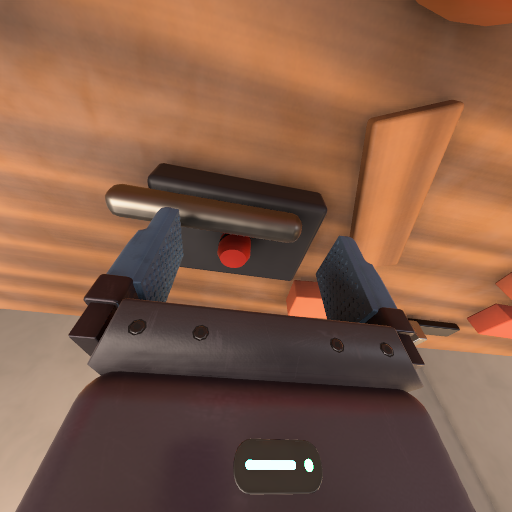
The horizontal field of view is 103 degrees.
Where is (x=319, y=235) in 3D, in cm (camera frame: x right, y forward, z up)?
(6.3, 20.0, 2.0)

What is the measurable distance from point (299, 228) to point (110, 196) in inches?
4.71

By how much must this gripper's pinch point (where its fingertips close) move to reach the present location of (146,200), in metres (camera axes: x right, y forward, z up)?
(-0.068, -0.007, 0.027)

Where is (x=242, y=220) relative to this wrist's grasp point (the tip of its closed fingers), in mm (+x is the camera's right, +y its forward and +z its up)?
(-10, 0, 17)

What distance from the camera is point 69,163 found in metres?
0.153

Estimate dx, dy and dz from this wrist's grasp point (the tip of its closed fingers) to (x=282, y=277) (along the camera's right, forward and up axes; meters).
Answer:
(0.026, 0.071, -0.028)

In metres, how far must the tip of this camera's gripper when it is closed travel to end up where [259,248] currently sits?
0.043

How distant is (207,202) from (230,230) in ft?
0.076

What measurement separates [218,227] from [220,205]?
1.4 centimetres

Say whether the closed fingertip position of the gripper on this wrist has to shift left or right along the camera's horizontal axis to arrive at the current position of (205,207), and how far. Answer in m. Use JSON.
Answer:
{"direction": "left", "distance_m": 0.033}

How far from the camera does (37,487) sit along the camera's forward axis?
0.117 feet

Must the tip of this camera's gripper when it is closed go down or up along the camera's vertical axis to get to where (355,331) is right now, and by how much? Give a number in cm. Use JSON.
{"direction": "down", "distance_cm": 3.3}

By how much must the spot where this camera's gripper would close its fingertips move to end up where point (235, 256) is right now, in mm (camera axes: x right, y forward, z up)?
(-16, 22, -7)

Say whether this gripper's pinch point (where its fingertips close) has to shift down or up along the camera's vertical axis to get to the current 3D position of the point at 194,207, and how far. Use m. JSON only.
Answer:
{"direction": "up", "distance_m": 0.024}

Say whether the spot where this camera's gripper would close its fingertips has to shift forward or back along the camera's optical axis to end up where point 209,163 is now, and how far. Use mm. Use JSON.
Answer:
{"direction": "forward", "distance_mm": 20}

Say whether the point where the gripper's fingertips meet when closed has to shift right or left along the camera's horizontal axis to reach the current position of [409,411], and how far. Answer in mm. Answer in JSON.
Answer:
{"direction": "right", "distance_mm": 41}

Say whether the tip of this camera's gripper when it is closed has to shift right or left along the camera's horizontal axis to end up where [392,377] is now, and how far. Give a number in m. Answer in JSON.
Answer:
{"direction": "right", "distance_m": 0.041}

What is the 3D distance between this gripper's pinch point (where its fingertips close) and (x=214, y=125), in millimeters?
85

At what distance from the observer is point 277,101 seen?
125 mm

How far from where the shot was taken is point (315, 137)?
0.139 m
